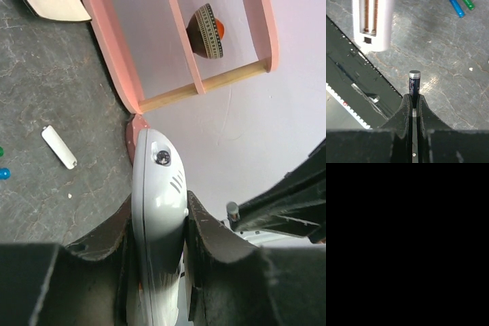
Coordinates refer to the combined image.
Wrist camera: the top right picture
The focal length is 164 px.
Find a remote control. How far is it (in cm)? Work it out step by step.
Location: (386, 22)
Edge pixels: (352, 14), (392, 14)
Size in pixels = 392 - 352 = 40 px
True size ≈ 4.4 cm
Distance from the camera = focal length × true size / size in pixels = 164 × 4.4 / 40 = 18.0 cm
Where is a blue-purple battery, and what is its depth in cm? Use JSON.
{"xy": [414, 84], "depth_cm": 14.0}
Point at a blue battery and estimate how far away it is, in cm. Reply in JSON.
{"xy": [455, 5], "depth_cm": 29.2}
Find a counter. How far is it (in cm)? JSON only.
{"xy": [451, 80], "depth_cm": 34.0}
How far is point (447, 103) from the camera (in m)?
0.355
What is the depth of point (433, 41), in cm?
32.4
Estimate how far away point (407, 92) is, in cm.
36.1
